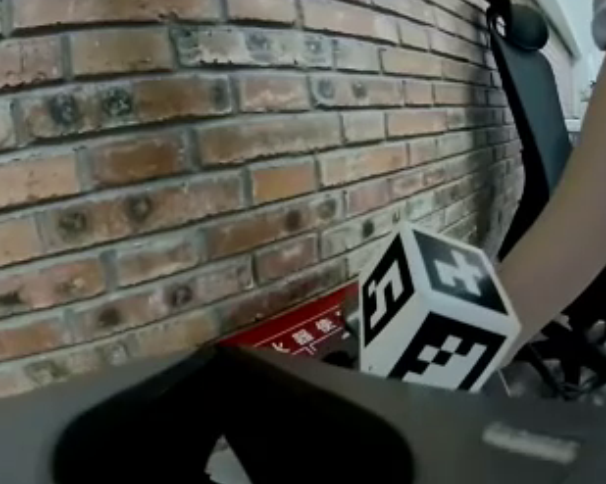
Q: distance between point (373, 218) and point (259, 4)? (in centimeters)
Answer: 39.8 cm
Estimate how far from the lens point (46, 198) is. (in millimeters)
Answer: 222 mm
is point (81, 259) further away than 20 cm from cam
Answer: yes
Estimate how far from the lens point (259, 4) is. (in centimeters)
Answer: 31.5 cm
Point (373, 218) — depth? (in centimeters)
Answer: 56.0 cm
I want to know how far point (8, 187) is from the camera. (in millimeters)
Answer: 193 mm
